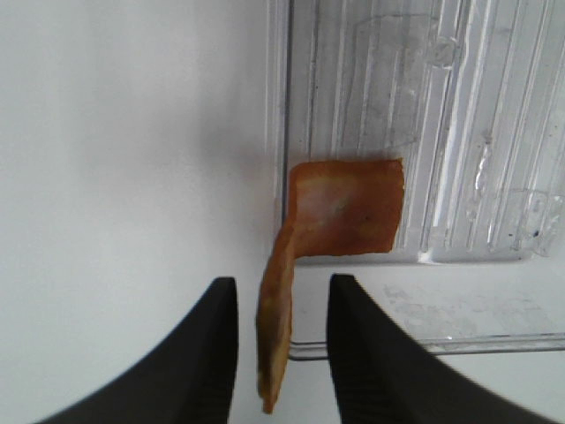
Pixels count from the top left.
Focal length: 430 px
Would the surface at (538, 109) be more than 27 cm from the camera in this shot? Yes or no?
no
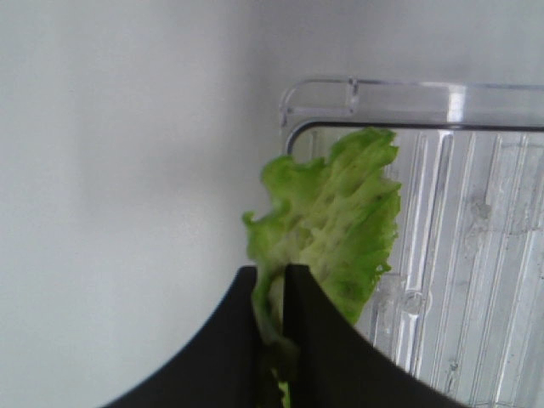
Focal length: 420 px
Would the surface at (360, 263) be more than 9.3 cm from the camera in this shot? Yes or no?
yes
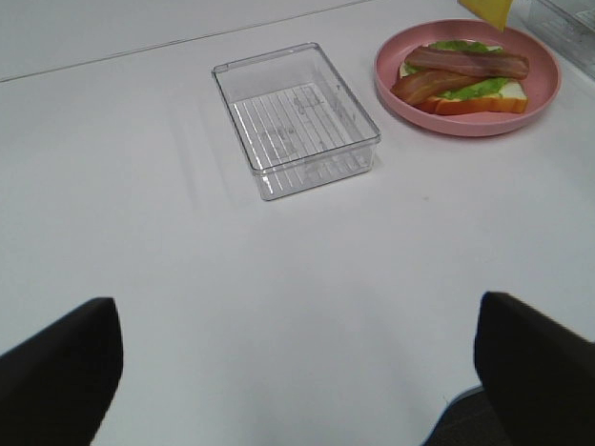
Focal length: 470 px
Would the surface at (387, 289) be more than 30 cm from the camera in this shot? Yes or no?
yes
